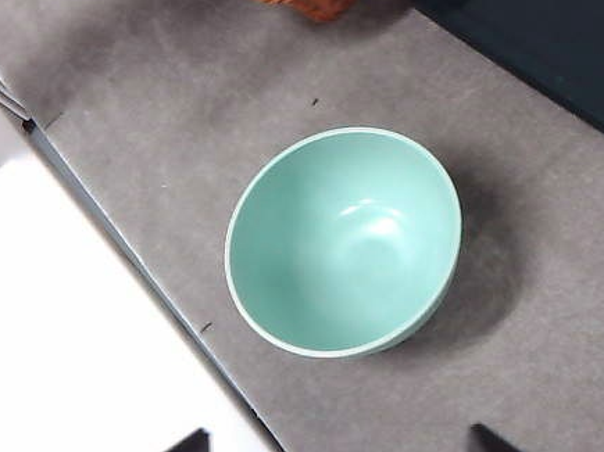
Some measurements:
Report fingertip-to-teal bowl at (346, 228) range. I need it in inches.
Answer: It measures 9.5 inches.
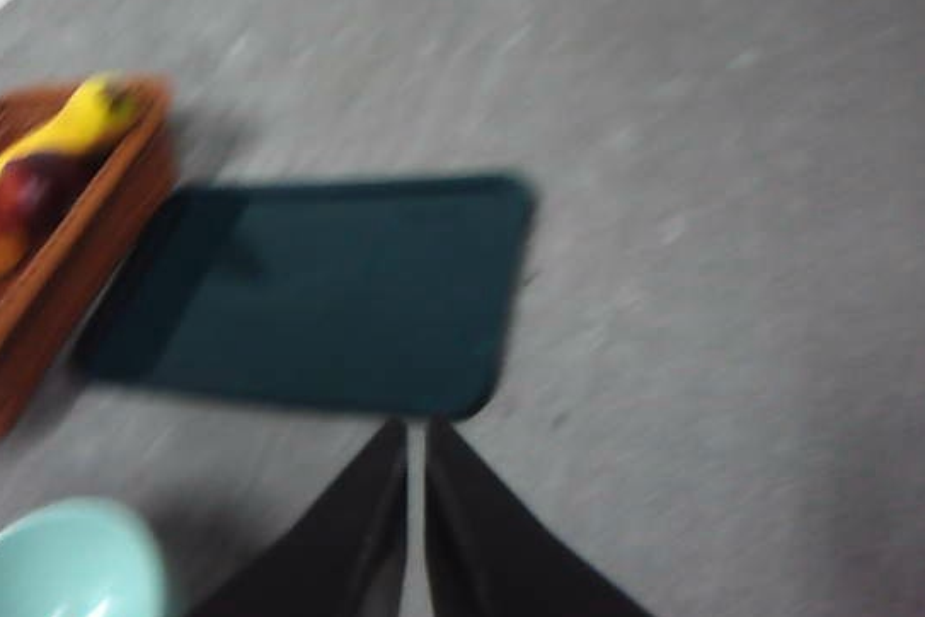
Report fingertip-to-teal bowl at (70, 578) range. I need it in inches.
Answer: It measures 11.5 inches.
